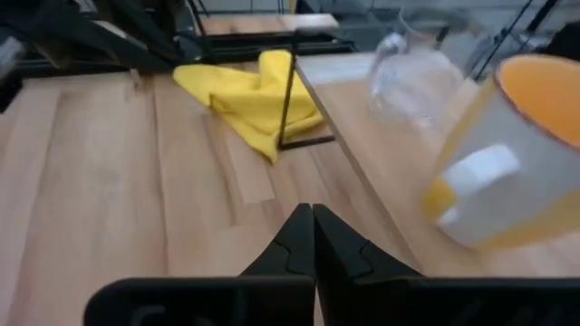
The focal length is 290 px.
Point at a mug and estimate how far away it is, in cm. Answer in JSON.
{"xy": [502, 197], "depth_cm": 15.4}
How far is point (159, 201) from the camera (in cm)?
35.6
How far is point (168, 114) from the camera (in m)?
0.453
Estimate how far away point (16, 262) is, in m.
0.294
